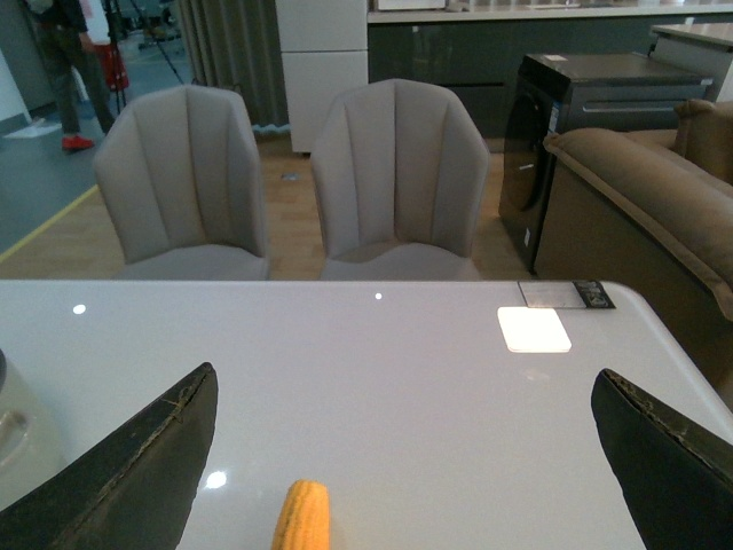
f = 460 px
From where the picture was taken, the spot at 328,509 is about 15.7 inches away.
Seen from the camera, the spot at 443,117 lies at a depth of 45.0 inches.
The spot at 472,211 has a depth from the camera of 47.6 inches.
